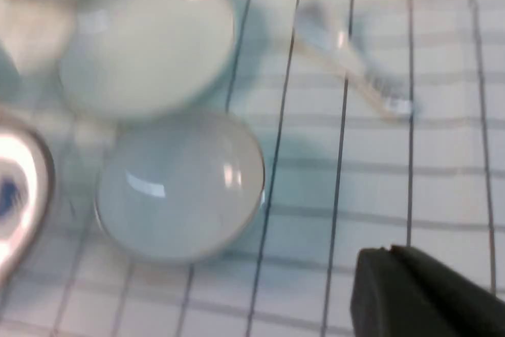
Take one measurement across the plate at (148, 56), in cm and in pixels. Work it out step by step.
Physical span ~ 16.8 cm
Opposite edges: (59, 68), (233, 34)
Apparent span = sqrt((233 - 59)**2 + (68 - 34)**2) = 177 px
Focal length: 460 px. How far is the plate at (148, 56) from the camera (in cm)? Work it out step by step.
Depth = focal length * physical span / apparent span = 460 * 16.8 / 177 = 43.7 cm
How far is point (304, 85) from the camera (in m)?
0.383
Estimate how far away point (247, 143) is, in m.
0.367
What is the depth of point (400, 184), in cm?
32.6
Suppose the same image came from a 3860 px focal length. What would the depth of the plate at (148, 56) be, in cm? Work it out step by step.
Depth = focal length * physical span / apparent span = 3860 * 16.8 / 177 = 366.4 cm
